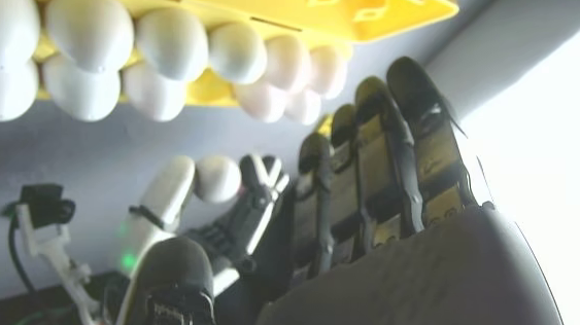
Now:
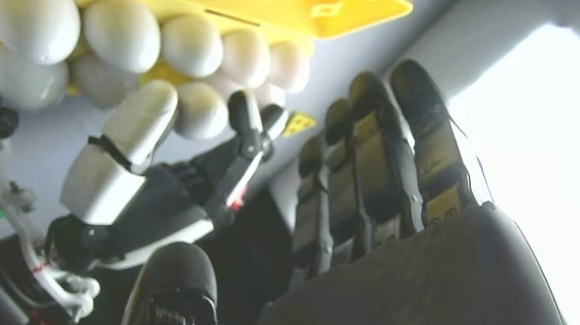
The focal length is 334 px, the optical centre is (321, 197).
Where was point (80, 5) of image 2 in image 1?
[134, 16]
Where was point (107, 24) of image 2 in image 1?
[159, 34]
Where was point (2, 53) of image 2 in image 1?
[60, 64]
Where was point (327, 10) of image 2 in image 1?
[370, 14]
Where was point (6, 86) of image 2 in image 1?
[63, 96]
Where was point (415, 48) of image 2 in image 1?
[451, 49]
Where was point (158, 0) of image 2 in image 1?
[207, 9]
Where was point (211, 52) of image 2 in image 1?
[256, 61]
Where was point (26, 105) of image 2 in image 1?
[81, 114]
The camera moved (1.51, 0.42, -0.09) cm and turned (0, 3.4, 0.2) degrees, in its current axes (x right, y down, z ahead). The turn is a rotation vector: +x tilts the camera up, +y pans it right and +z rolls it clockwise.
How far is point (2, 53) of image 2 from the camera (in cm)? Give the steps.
In image 1: (60, 64)
Lens distortion: too large to triangulate
Estimated depth ≈ 16.8 cm
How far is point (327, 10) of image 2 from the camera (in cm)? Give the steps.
In image 1: (370, 14)
Lens distortion: small
With the camera's turn undone = (370, 14) rotated by (0, -3.4, -0.2) degrees = (349, 15)
Disparity in x = 349 − 327 = 22 px
Pixels from centre = 349 − 321 = 28 px
Depth = (focal length × move right − pixels from centre × move ahead) ÷ disparity = (334 × 1.51 − 28 × (-0.09)) ÷ 22 = (504.34 − (-2.52)) ÷ 22 = 506.86 ÷ 22 = 23.0 cm
